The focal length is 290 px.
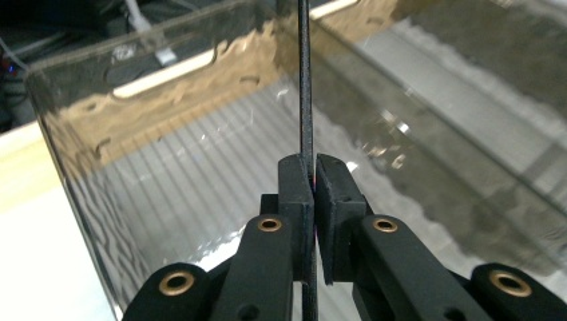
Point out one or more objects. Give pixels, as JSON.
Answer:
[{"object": "thin black chopstick", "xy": [306, 80]}]

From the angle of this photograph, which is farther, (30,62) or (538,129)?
(30,62)

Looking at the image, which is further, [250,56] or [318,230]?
[250,56]

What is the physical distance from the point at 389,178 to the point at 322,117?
66mm

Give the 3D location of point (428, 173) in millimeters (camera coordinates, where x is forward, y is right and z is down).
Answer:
(156, 78, 7)

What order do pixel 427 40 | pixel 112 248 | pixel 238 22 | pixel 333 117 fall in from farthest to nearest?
pixel 427 40, pixel 238 22, pixel 333 117, pixel 112 248

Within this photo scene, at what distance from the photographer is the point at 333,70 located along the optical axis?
0.18m

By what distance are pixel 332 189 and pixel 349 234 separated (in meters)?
0.01

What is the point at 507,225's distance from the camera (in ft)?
0.49

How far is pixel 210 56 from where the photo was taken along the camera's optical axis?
0.770 ft

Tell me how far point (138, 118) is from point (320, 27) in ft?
0.52

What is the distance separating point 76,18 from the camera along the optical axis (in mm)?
1162

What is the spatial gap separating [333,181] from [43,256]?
20.8 cm

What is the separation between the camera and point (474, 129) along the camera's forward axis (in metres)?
0.26

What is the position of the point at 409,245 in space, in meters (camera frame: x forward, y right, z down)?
(0.064, 0.028, 0.019)

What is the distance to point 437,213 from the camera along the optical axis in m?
0.17

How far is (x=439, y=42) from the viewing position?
30.3 centimetres

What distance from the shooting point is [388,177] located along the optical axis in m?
0.19
